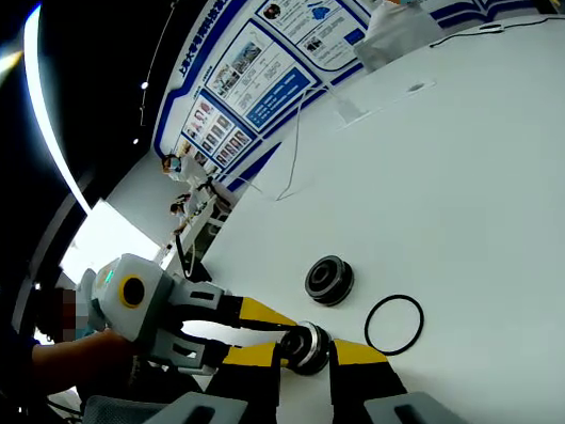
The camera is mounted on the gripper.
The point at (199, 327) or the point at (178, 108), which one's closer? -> point at (199, 327)
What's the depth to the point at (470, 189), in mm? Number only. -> 135
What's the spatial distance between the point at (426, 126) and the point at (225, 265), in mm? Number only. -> 447
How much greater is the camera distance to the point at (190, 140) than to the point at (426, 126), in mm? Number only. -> 3217
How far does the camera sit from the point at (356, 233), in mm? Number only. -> 216
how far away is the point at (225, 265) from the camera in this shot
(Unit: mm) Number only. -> 464
